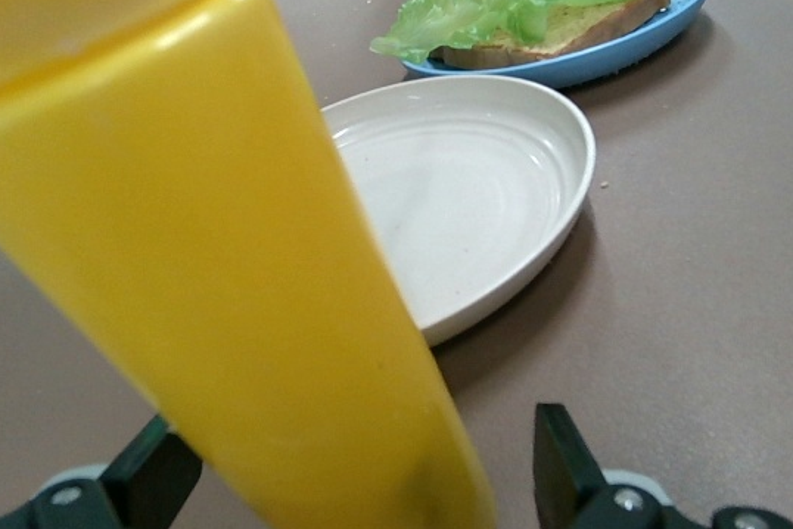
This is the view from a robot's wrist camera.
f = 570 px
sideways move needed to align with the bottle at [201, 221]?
left 14 mm

